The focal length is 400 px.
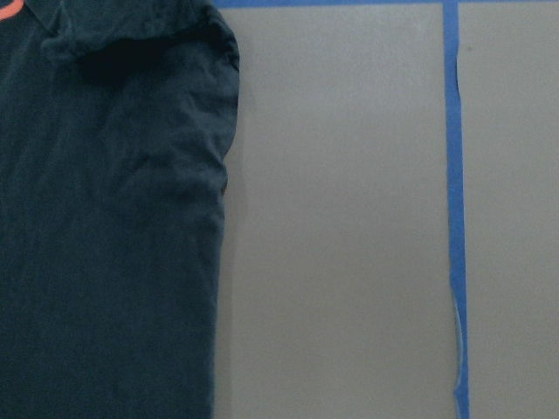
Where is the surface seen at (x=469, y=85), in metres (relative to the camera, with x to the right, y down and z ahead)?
(0.122, -0.079, 0.260)

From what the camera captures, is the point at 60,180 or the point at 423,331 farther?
the point at 60,180

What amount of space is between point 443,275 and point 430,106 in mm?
108

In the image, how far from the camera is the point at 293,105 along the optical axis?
0.266 metres

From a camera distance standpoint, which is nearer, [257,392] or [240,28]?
[257,392]

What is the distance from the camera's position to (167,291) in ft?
0.831

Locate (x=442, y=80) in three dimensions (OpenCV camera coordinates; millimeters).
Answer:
(105, -83, 261)

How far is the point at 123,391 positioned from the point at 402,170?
221mm

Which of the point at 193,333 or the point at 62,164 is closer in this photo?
the point at 193,333

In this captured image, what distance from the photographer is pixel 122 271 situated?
0.258 m

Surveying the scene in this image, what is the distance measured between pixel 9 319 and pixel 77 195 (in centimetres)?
8.9

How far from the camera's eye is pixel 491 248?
24.8 centimetres

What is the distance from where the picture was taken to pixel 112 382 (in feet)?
0.815

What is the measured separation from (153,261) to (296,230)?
9.3 cm

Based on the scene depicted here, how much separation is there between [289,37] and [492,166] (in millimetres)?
155

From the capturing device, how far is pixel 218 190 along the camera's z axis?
259mm

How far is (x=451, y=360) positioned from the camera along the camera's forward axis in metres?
0.242

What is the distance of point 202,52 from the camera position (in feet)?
0.887

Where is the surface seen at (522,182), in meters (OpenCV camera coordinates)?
(0.151, -0.016, 0.251)

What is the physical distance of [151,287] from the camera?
0.836ft

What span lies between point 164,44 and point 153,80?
0.026 m
